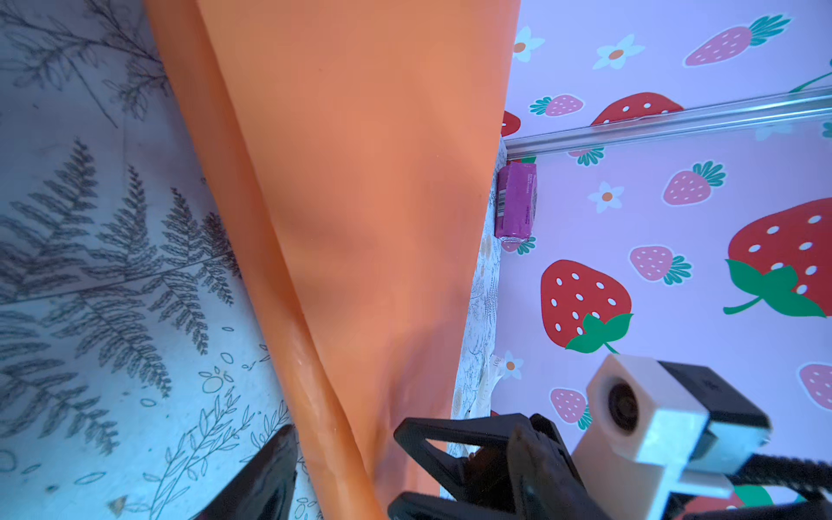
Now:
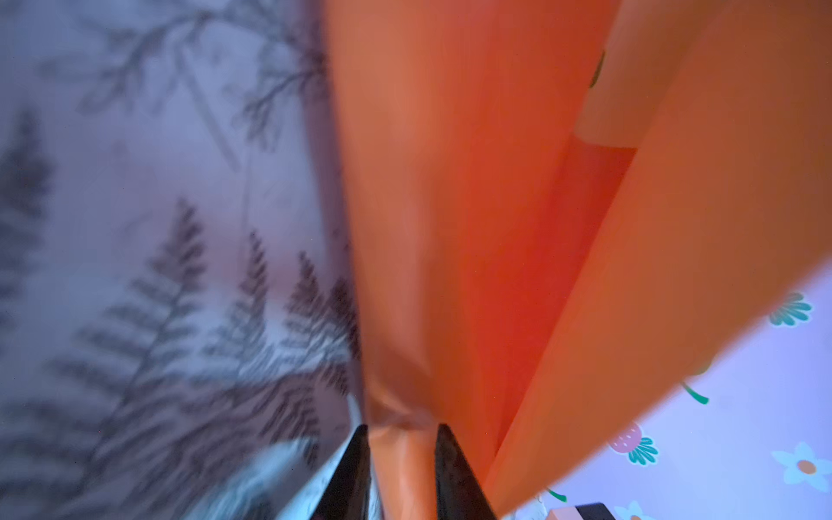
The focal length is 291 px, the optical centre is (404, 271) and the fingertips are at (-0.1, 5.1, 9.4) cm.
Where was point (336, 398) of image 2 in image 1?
[221, 303]
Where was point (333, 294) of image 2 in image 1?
[206, 223]
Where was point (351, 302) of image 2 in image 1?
[226, 232]
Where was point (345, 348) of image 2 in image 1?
[224, 266]
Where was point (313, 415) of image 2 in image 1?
[199, 310]
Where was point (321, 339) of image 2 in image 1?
[200, 253]
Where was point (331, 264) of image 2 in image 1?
[202, 201]
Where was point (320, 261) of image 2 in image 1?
[191, 197]
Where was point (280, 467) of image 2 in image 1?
[171, 341]
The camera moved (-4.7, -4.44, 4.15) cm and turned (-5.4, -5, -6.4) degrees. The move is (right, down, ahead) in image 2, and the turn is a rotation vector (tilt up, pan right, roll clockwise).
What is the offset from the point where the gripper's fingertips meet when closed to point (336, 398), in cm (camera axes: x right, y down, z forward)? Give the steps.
Match in image 1: (221, 303)
Lens distortion: small
With the camera's turn undone = (221, 303) rotated by (5.4, 5, 6.4) degrees = (254, 256)
Shift in y = 256 - 398 = -142 px
Pixels from centre = 256 - 271 = -15 px
Depth = (focal length * move down - pixels from centre * move ahead) / shift = (291 * (-4.44) - (-15) * 4.15) / (-142) = (-1292.04 - (-62.25)) / (-142) = -1229.79 / (-142) = 8.7 cm
Right of the camera: about -2.0 cm
Down from the camera: about 3.5 cm
Offset = (right, down, depth) - fingertips = (-2.0, 3.5, 8.7) - (-0.1, 5.1, 9.4) = (-1.9, -1.6, -0.7) cm
Between the fingers? maybe
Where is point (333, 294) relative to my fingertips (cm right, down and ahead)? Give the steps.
Match in image 1: (206, 223)
Lens distortion: small
With the camera's turn undone = (206, 223) rotated by (5.4, 5, 6.4) degrees = (245, 178)
Shift in y = 178 - 294 = -116 px
Pixels from centre = 178 - 271 = -93 px
Depth = (focal length * move down - pixels from centre * move ahead) / shift = (291 * (-4.44) - (-93) * 4.15) / (-116) = (-1292.04 - (-385.95)) / (-116) = -906.09 / (-116) = 7.8 cm
Right of the camera = (x - centre x) * depth / focal length = (333 - 404) * 7.8 / 291 = -1.9 cm
Down from the camera = (y - centre y) * depth / focal length = (294 - 271) * 7.8 / 291 = 0.6 cm
Offset = (right, down, depth) - fingertips = (-1.9, 0.6, 7.8) - (-0.1, 5.1, 9.4) = (-1.8, -4.5, -1.6) cm
Between the fingers? no
